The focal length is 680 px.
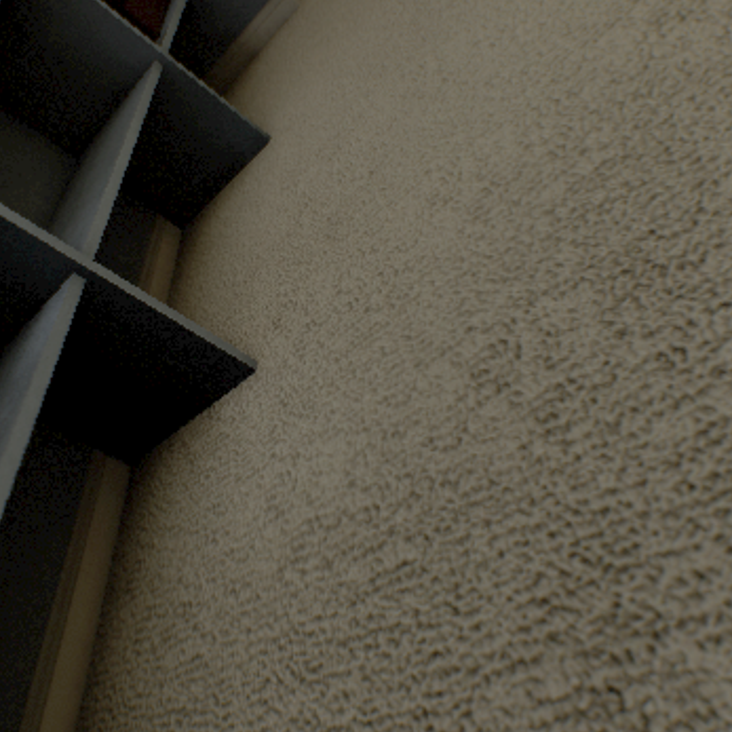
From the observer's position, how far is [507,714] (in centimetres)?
54

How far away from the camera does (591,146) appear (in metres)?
0.75

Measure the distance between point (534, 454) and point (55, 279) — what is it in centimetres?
65

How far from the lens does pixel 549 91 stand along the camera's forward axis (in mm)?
851

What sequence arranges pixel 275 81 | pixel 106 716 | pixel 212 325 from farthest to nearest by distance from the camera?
pixel 275 81, pixel 212 325, pixel 106 716

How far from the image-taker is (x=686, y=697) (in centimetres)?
47

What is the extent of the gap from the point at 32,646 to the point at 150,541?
21 centimetres

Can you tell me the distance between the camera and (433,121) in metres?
1.02

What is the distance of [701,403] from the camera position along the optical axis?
0.54 metres

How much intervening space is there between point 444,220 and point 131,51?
890mm

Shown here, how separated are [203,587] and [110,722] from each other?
210 millimetres

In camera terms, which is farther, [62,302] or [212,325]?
[212,325]

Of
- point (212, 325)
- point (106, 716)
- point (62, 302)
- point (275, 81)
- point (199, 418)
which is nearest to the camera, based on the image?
point (62, 302)

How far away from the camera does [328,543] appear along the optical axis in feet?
2.47

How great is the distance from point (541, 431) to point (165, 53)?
3.88 ft

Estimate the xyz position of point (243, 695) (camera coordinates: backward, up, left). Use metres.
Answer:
(-0.73, -0.34, 0.13)

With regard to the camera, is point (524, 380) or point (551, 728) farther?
point (524, 380)

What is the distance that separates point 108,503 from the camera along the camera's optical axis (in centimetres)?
113

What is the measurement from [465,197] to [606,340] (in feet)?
1.06

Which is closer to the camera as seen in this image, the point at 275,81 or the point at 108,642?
the point at 108,642

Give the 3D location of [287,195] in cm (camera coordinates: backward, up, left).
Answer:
(-129, 34, 16)

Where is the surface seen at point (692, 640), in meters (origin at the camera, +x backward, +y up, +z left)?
(-0.48, -0.17, -0.20)

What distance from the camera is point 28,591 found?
0.96 m
